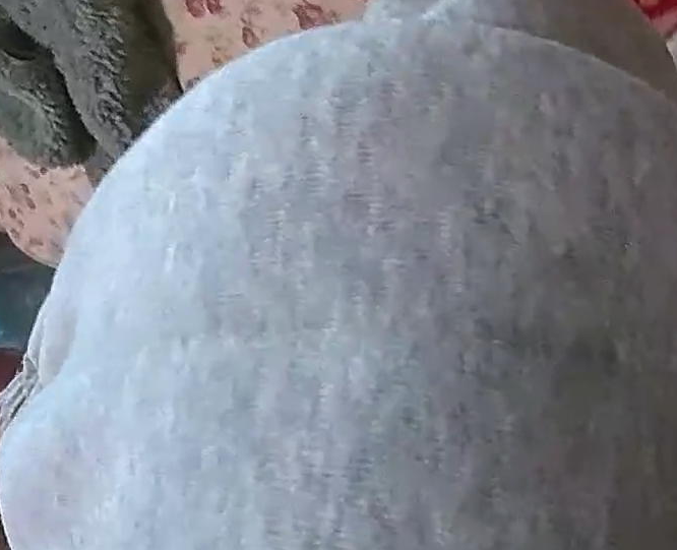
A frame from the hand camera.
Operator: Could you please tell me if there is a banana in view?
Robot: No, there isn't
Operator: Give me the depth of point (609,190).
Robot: 3.2 in.
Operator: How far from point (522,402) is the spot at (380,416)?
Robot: 0.7 in.
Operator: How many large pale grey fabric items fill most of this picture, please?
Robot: Just one
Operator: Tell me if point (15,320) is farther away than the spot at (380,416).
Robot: Yes.
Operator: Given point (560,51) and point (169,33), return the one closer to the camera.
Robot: Point (560,51).
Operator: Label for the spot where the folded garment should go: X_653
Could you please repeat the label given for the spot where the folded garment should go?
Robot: The label for that spot is X_653.
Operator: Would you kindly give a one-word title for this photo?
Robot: Fabric
